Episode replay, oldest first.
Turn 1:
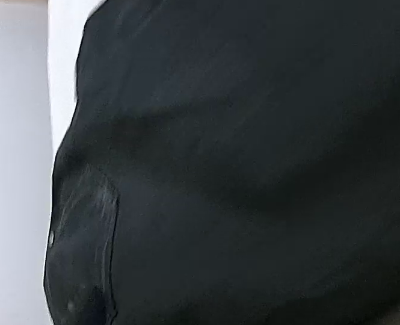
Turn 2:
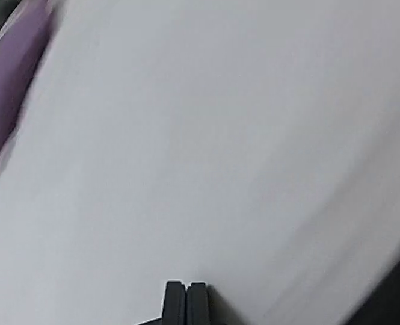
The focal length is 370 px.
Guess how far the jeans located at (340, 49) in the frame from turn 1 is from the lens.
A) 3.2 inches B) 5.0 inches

A

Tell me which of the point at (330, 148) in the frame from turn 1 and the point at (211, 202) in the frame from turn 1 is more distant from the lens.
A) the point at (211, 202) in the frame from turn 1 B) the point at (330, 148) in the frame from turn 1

A

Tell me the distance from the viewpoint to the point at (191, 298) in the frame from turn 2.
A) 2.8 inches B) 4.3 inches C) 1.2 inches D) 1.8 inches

B

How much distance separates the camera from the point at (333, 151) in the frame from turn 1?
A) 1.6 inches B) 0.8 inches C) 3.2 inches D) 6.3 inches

C

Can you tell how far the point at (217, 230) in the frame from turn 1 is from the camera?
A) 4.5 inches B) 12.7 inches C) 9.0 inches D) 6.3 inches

A

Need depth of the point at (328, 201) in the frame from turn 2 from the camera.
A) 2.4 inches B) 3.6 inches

B

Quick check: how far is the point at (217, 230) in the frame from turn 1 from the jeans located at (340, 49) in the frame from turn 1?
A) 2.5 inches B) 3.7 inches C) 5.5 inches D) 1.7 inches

A

